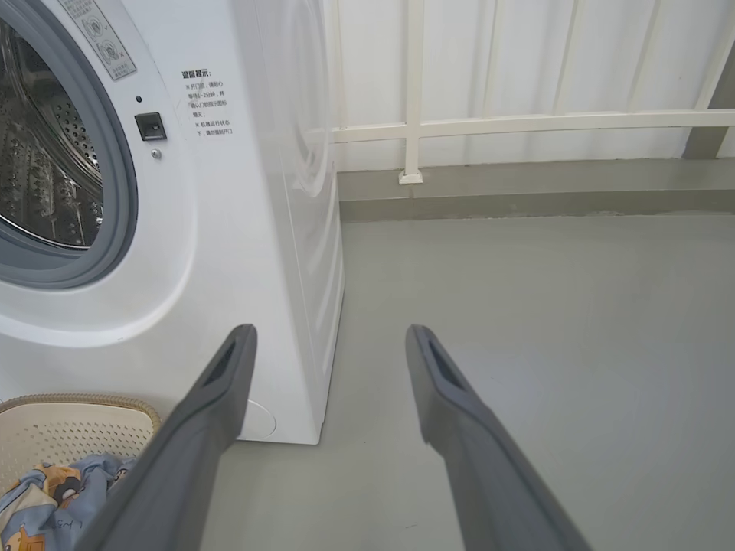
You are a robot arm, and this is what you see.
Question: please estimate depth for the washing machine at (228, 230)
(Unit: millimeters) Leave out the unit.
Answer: 314

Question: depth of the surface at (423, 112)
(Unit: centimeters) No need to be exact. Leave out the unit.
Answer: 106

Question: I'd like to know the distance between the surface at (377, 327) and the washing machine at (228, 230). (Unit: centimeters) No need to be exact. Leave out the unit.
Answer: 47

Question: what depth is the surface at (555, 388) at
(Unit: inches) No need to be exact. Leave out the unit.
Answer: 24

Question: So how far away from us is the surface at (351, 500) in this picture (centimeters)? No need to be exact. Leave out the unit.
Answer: 47

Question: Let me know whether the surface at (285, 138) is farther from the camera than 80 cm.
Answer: nope

